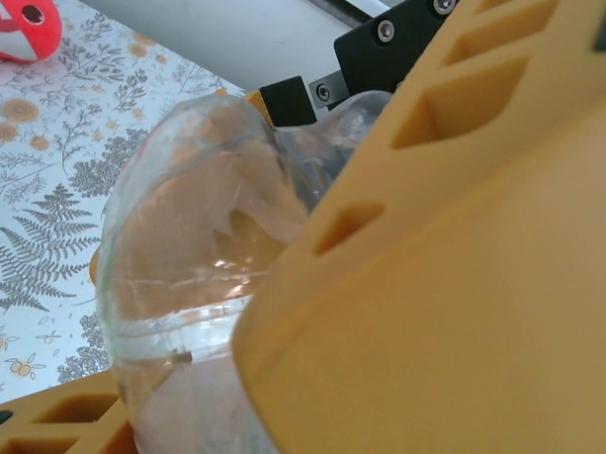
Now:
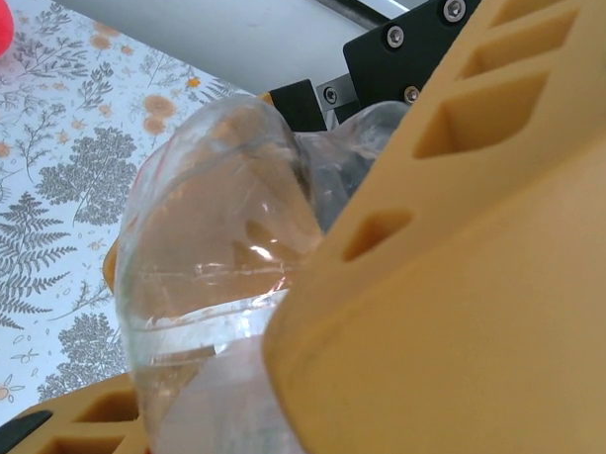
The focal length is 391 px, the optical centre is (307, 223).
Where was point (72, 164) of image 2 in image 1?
[104, 161]
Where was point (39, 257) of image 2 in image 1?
[67, 245]
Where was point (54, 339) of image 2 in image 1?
[76, 323]
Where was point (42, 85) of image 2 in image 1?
[81, 86]
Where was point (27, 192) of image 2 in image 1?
[61, 184]
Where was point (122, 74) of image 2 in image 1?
[155, 81]
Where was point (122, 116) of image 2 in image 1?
[152, 119]
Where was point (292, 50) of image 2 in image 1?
[316, 68]
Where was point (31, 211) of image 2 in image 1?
[63, 201]
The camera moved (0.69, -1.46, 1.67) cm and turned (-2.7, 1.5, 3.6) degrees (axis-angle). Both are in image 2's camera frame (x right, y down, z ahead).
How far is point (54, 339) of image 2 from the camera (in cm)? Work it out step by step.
Same point in image 1: (76, 323)
Lens distortion: small
Corrected for the turn = (76, 323) rotated by (2.7, -1.5, -3.6) degrees = (71, 320)
Parallax in y = 320 − 339 = -19 px
Pixels from centre = 320 − 223 = 97 px
Depth = (focal length × move down − pixels from centre × move ahead) ÷ parallax = (391 × (-1.46) − 97 × 1.67) ÷ (-19) = (-570.86 − 161.99) ÷ (-19) = -732.85 ÷ (-19) = 38.6 cm
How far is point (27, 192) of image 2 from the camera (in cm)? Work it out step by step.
Same point in image 1: (61, 184)
Lens distortion: small
Corrected for the turn = (61, 184) rotated by (2.7, -1.5, -3.6) degrees = (43, 181)
Parallax in x = 43 − 27 = 16 px
Pixels from centre = 43 − 307 = -264 px
Depth = (focal length × move right − pixels from centre × move ahead) ÷ parallax = (391 × 0.69 − (-264) × 1.67) ÷ 16 = (269.79 − (-440.88)) ÷ 16 = 710.67 ÷ 16 = 44.4 cm
